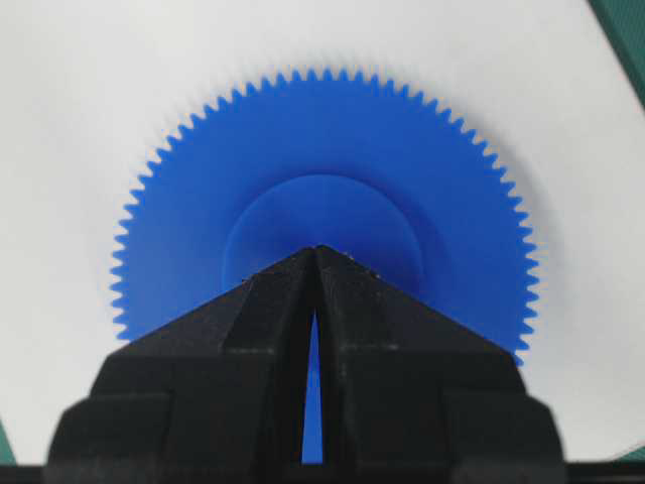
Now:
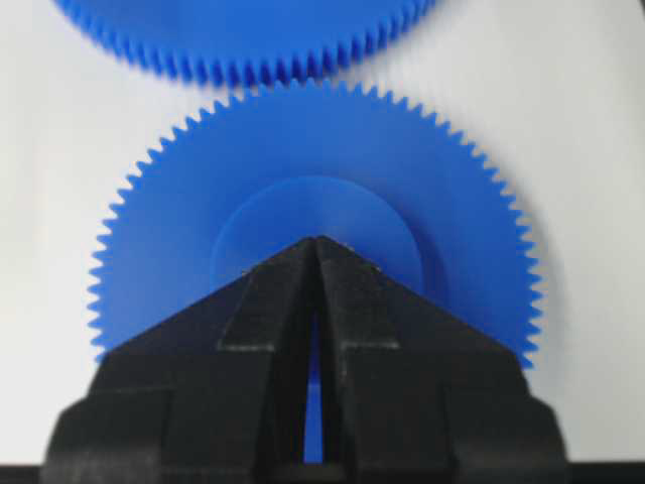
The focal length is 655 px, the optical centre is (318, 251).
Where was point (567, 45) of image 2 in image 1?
out of view
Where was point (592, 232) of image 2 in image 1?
out of view
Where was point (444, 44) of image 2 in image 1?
out of view
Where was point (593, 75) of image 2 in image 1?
out of view
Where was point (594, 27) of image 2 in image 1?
out of view
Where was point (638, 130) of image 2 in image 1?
out of view
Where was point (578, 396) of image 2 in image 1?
out of view
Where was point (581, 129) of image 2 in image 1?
out of view
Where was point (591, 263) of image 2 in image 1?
out of view
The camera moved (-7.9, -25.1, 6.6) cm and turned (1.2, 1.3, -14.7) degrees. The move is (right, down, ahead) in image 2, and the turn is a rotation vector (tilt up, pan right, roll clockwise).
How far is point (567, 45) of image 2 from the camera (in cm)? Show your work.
Same point in image 1: out of view, so can't triangulate
Depth by eye ≈ 19.3 cm
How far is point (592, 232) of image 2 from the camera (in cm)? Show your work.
Same point in image 1: out of view, so can't triangulate
Depth by eye ≈ 18.5 cm
